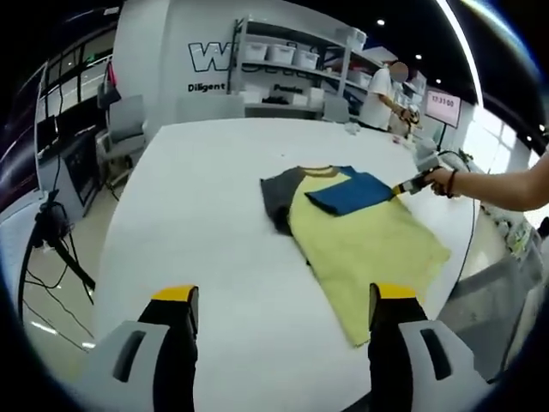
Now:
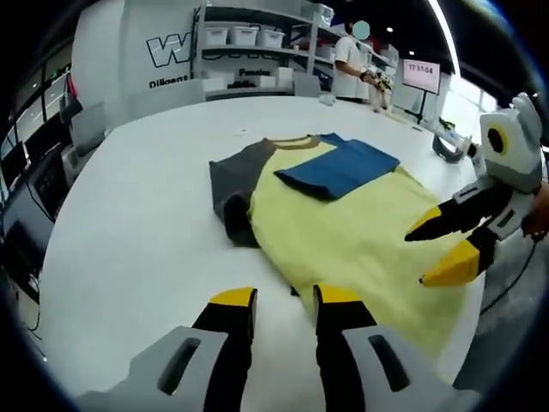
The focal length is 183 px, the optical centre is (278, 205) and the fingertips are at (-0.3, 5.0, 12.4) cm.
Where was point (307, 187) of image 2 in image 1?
[324, 205]
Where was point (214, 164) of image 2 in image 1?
[263, 181]
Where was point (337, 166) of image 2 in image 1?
[347, 193]
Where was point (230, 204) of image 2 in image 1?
[278, 211]
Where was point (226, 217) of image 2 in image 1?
[275, 219]
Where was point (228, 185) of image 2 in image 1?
[275, 198]
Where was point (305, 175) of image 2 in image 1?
[324, 197]
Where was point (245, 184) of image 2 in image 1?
[287, 199]
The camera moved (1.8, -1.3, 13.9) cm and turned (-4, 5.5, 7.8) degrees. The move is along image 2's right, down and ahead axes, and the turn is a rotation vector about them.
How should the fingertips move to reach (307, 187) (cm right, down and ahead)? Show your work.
Match in image 1: (324, 205)
Lens distortion: small
With the camera's turn undone = (324, 205) rotated by (4, -5.5, -7.8) degrees = (305, 187)
Parallax in x = 305 - 307 = -2 px, too small to triangulate
Depth by eye ≈ 23.7 cm
Right of the camera = (x - centre x) * depth / focal length = (307 - 278) * 23.7 / 183 = 3.8 cm
Down from the camera = (y - centre y) * depth / focal length = (187 - 205) * 23.7 / 183 = -2.3 cm
Offset = (right, down, depth) - fingertips = (3.8, -2.3, 23.7) - (-0.3, 5.0, 12.4) = (4.1, -7.3, 11.3) cm
Between the fingers? no
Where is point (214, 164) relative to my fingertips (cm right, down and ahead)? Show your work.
Match in image 1: (263, 181)
Lens distortion: too large to triangulate
Depth by eye ≈ 26.9 cm
Right of the camera ≈ -10.2 cm
Down from the camera ≈ -6.5 cm
Offset = (right, down, depth) - fingertips = (-10.2, -6.5, 26.9) - (-0.3, 5.0, 12.4) = (-9.9, -11.5, 14.5) cm
Between the fingers? no
